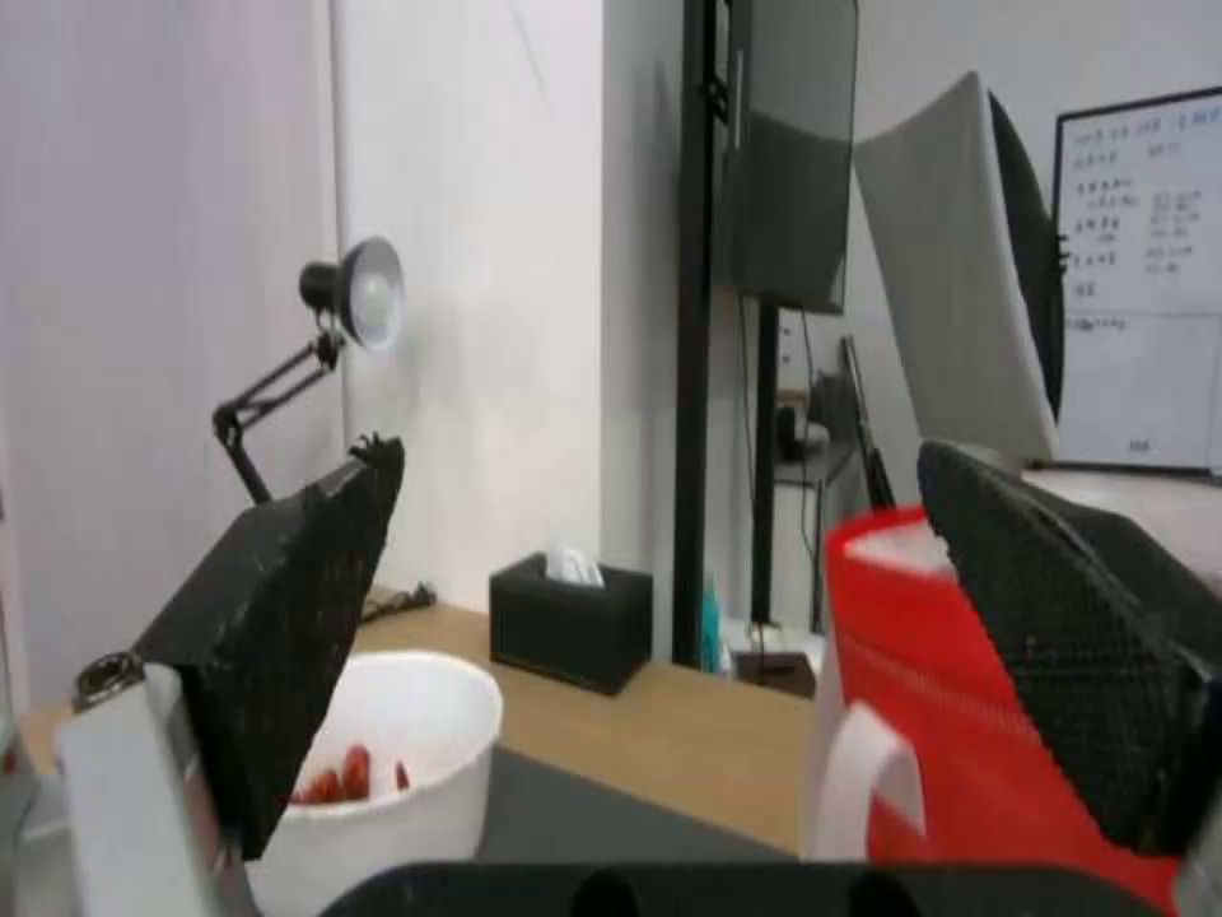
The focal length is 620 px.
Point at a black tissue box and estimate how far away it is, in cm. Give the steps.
Location: (583, 634)
Endpoints: (490, 607), (651, 639)
Size in pixels = √((651 − 490)² + (639 − 607)²) = 164 px
True size ≈ 22.7 cm
Depth = focal length × true size / size in pixels = 620 × 22.7 / 164 = 85.8 cm
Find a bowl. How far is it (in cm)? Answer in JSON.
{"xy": [427, 711], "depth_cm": 62.9}
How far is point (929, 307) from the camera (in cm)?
170.4
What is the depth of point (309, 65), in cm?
110.9
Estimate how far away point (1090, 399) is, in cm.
226.8
